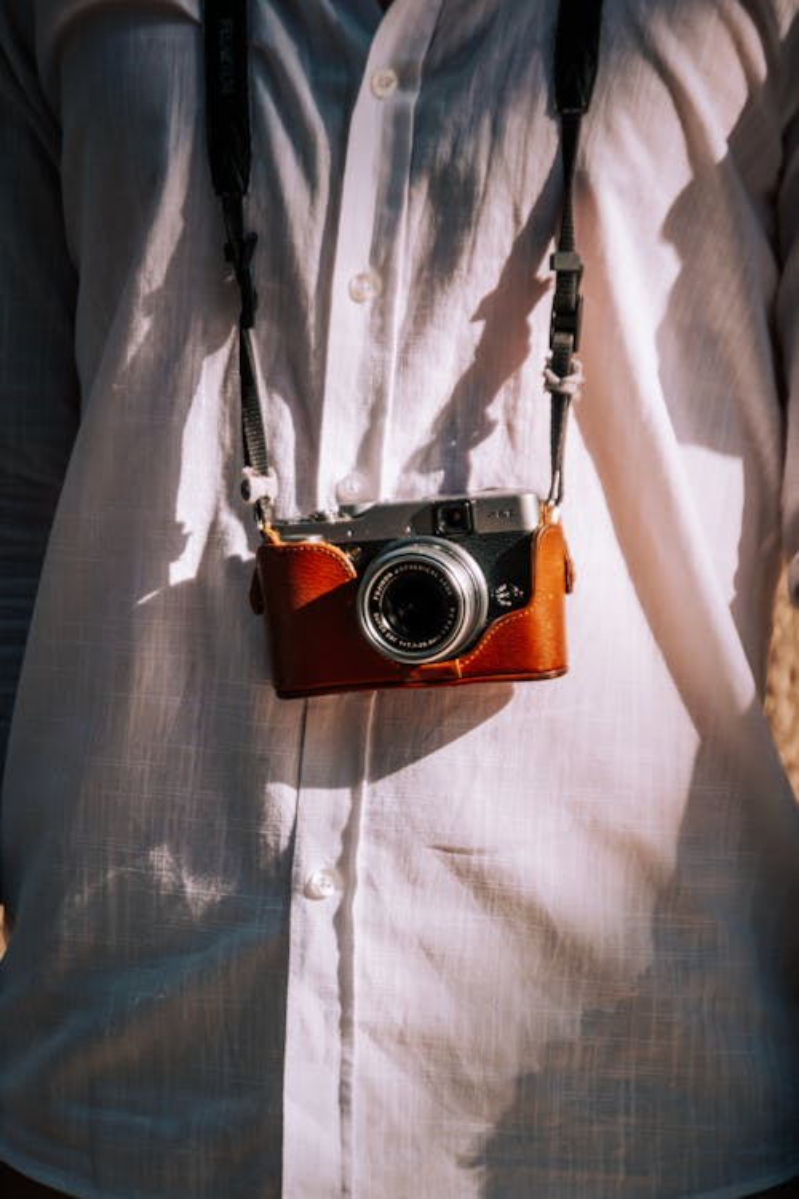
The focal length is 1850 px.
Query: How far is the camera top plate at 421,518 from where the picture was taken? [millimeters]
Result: Approximately 775 millimeters
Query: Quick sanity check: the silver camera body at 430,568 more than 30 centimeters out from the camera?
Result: Yes
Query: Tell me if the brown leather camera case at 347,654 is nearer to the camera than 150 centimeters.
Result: Yes
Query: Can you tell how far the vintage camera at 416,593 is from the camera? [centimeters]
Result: Approximately 76.8 centimeters
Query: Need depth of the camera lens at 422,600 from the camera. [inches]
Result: Approximately 30.2 inches
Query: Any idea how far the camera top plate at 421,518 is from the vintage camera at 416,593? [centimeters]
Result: Approximately 3.2 centimeters
